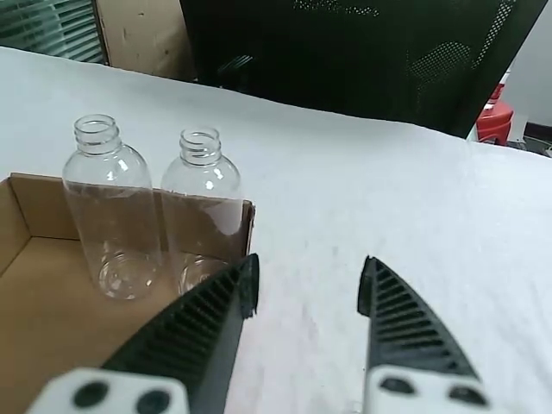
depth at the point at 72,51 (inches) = 37.5
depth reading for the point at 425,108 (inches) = 21.5
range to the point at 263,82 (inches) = 23.7
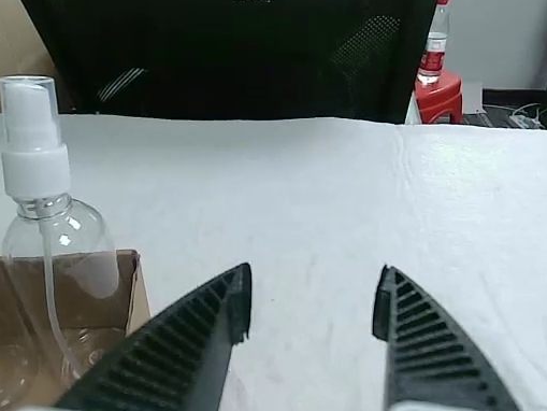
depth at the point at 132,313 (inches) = 8.2
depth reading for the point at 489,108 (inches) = 75.4
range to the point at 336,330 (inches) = 10.3
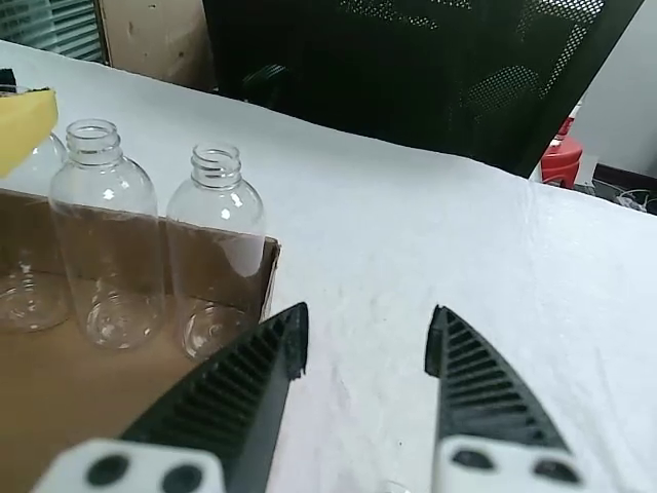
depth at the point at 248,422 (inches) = 3.4
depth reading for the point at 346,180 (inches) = 15.3
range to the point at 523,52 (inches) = 18.3
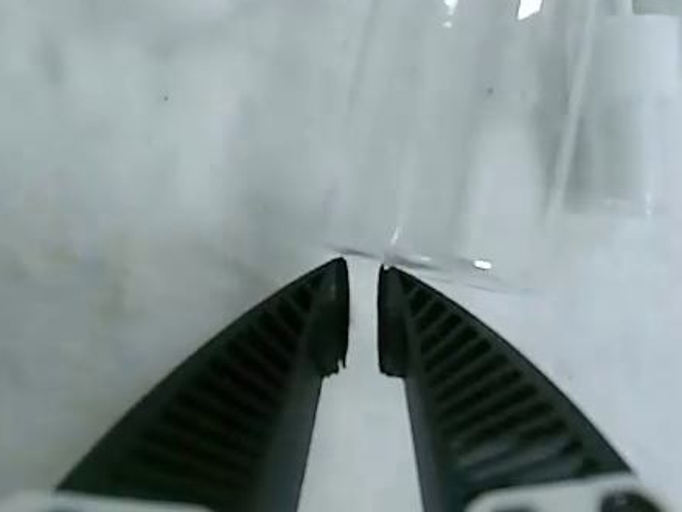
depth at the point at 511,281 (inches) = 6.7
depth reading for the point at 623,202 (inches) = 6.9
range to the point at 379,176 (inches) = 6.3
